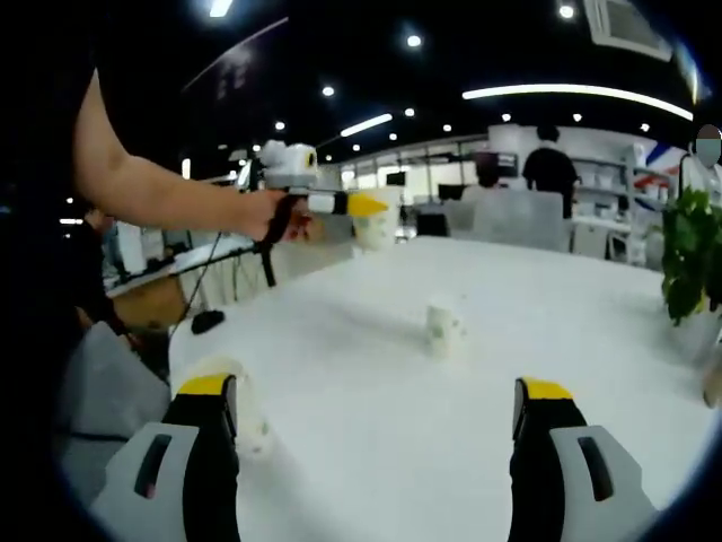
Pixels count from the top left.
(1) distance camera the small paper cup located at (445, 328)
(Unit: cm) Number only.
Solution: 31.6
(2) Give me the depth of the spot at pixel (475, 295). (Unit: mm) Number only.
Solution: 524
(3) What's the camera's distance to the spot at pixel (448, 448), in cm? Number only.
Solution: 18.6
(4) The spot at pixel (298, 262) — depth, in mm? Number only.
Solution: 4356
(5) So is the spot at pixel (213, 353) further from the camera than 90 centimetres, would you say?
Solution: No.
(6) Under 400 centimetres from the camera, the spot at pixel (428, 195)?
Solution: No.
